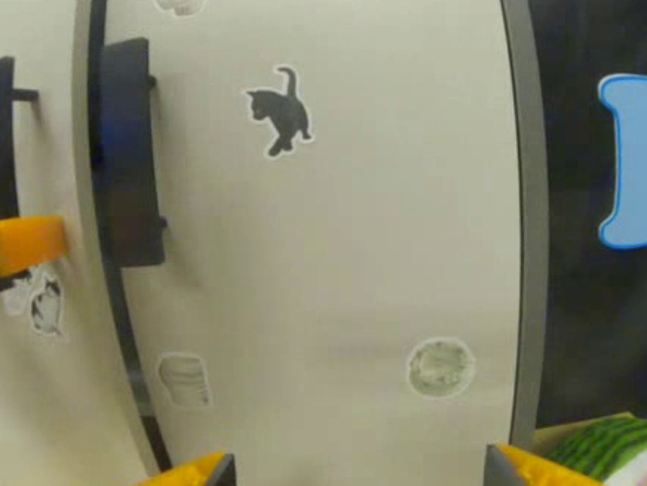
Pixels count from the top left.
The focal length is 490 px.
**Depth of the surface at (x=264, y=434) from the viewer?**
12.2 inches

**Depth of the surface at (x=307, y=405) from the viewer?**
11.8 inches

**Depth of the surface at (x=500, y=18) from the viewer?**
9.4 inches

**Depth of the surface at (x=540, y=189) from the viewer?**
10.0 inches

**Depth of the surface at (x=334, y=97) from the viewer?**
10.2 inches

